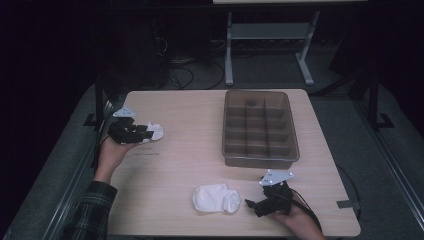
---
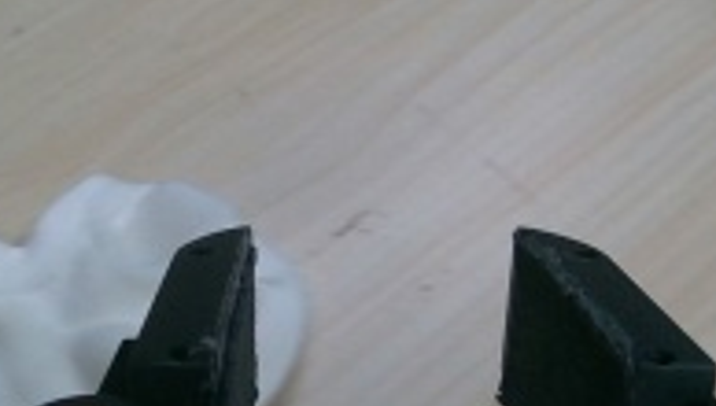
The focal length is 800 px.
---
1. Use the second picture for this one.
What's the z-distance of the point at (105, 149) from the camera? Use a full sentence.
From the look of it, the point at (105, 149) is 22.1 centimeters from the camera.
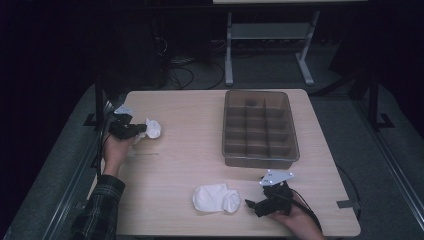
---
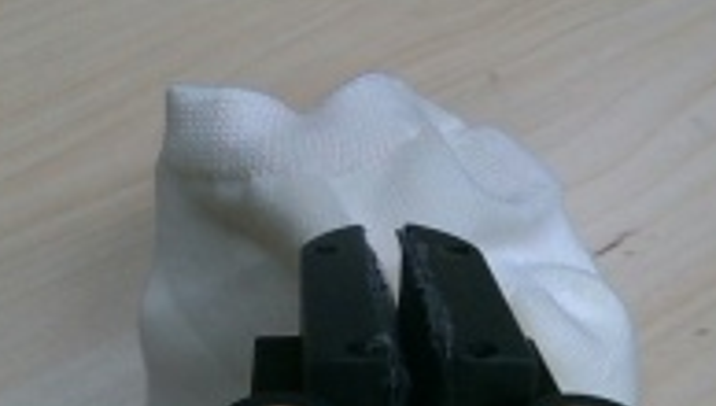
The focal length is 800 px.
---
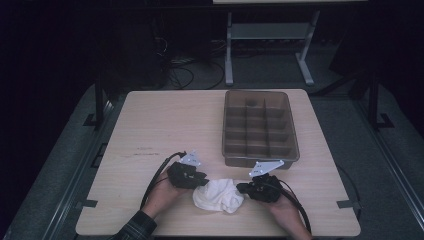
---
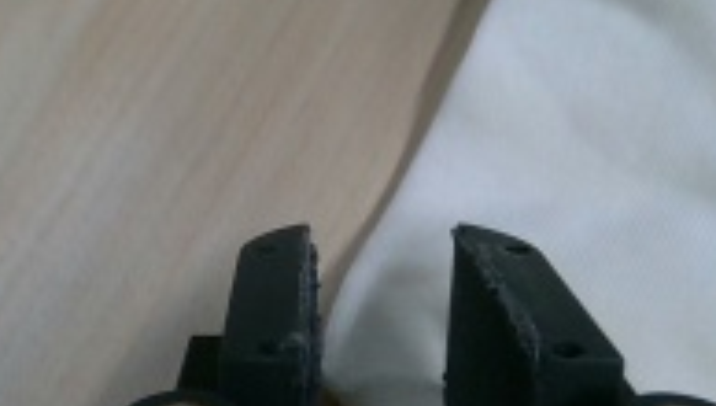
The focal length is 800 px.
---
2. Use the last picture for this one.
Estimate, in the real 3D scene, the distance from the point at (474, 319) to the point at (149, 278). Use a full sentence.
As the crow flies, the point at (474, 319) to the point at (149, 278) is 5.5 centimeters.
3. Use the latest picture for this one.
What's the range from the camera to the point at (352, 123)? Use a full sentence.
The distance between the camera and the point at (352, 123) comes out to 13.8 centimeters.
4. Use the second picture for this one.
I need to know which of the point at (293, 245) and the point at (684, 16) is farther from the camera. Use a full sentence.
Of the two, the point at (293, 245) and the point at (684, 16), the farther is the point at (684, 16).
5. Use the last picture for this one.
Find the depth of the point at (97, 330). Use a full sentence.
Along the camera's viewing axis, the point at (97, 330) is 11.5 centimeters out.
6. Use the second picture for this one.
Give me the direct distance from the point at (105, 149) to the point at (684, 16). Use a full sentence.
The estimated distance from the point at (684, 16) to the point at (105, 149) is 18.7 centimeters.
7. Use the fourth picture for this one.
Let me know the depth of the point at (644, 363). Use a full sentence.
The point at (644, 363) appears at a camera distance of 17.1 centimeters.
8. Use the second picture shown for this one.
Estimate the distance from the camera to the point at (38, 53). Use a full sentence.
From the lens, the point at (38, 53) is about 23.7 centimeters away.
